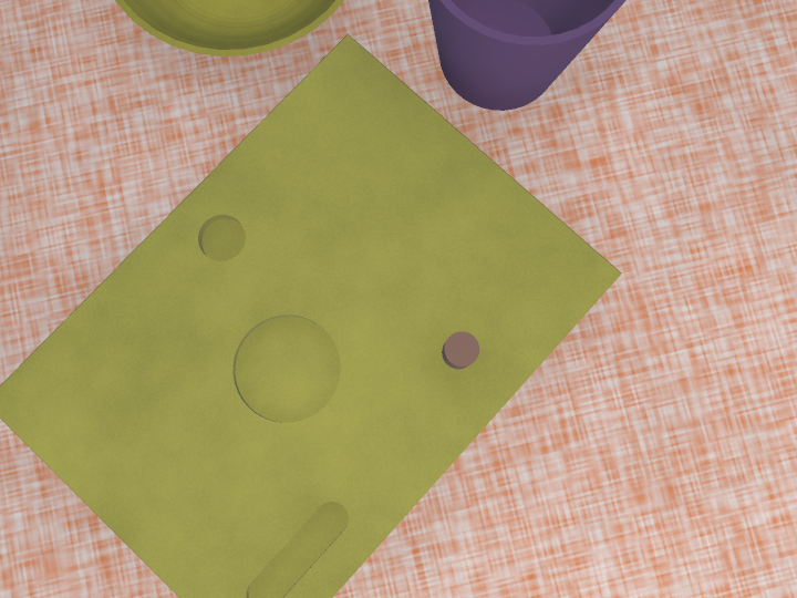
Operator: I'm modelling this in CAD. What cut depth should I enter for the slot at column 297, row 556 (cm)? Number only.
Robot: 0.4
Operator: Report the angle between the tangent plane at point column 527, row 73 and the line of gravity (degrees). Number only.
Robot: 8
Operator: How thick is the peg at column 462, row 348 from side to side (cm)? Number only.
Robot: 1.3
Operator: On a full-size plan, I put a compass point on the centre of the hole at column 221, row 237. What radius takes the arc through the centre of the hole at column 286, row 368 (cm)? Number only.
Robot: 6.0
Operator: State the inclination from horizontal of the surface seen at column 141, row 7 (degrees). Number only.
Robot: 49
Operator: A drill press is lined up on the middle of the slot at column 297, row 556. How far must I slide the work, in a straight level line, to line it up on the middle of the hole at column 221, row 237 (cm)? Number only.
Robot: 12.9
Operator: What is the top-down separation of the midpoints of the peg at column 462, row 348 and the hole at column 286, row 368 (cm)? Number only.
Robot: 6.8
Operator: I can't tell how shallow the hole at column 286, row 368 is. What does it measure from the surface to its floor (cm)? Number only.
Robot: 0.4
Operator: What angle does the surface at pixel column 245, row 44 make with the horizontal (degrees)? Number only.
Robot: 46
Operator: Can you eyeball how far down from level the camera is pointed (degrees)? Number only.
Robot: 82
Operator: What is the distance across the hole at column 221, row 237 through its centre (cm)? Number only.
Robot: 1.9
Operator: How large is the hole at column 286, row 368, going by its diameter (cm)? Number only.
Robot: 4.3
